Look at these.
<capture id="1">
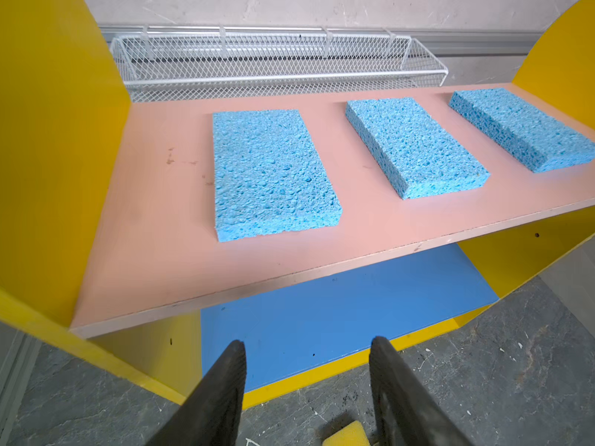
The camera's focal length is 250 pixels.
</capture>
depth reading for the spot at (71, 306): 4.8 inches
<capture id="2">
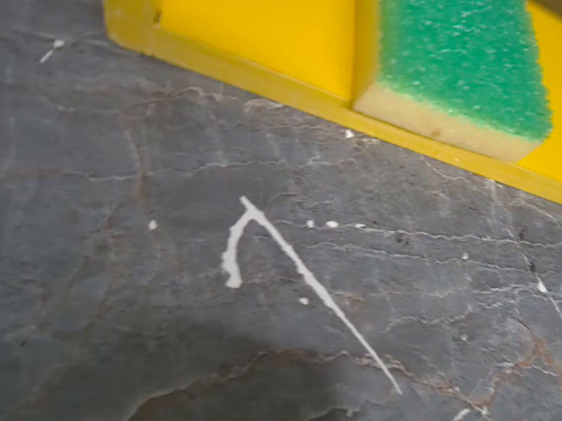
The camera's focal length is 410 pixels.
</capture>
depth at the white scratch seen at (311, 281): 4.7 inches
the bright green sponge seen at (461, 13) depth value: 5.5 inches
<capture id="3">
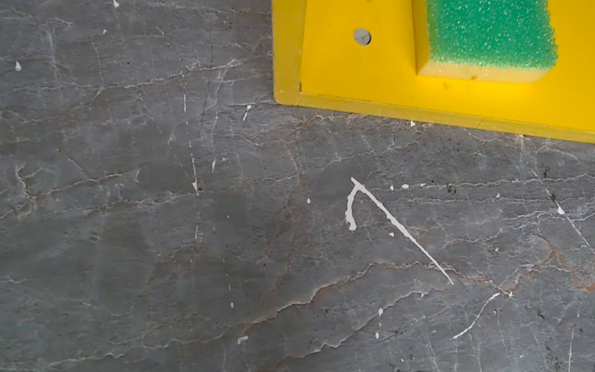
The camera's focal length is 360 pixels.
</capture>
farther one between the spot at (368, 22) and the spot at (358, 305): the spot at (368, 22)
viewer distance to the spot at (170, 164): 7.2 inches
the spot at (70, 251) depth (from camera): 6.7 inches
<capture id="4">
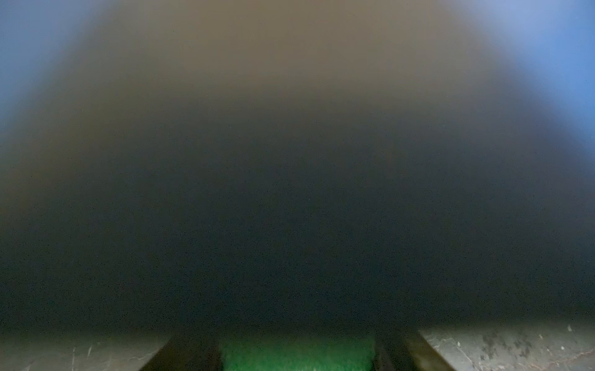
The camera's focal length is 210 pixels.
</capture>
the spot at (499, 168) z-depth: 6.6 inches
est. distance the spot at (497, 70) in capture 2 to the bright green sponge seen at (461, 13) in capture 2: 0.9 inches
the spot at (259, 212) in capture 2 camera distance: 4.9 inches
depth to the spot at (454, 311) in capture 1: 16.0 inches
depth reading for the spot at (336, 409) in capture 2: 4.3 inches
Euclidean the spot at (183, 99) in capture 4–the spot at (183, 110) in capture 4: 0.5 inches
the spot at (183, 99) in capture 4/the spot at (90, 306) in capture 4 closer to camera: the spot at (90, 306) in capture 4
